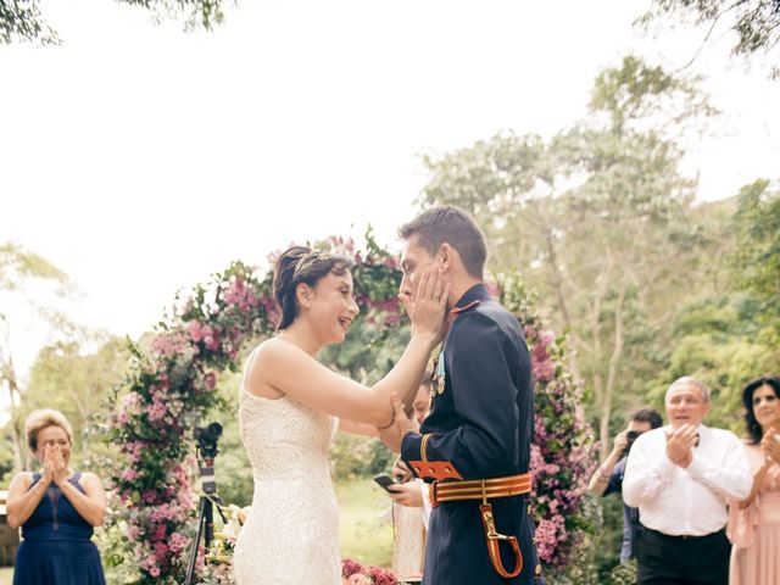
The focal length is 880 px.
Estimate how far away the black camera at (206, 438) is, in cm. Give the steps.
Opposite edges: (211, 422), (211, 459)
True size ~ 22.8 cm
Size in pixels = 459 - 422 = 37 px
Distance = focal length * true size / size in pixels = 880 * 22.8 / 37 = 542.3 cm
